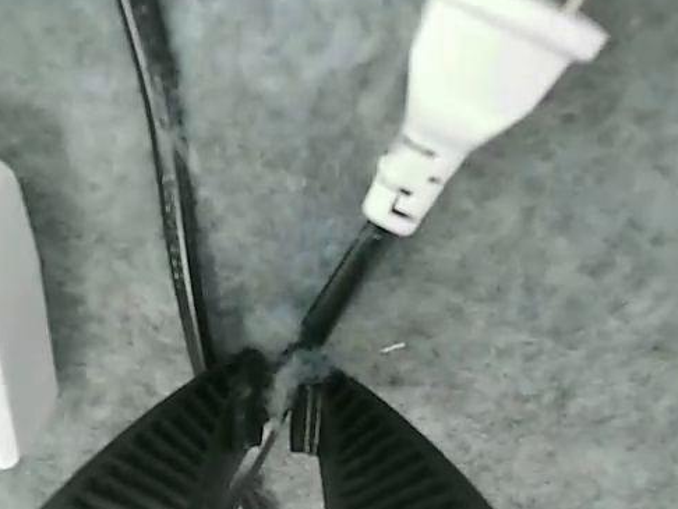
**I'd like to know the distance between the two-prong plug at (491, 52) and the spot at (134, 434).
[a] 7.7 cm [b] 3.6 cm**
[a]

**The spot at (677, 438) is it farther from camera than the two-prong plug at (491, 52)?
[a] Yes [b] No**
[a]

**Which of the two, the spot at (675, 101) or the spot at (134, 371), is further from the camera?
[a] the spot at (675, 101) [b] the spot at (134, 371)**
[b]

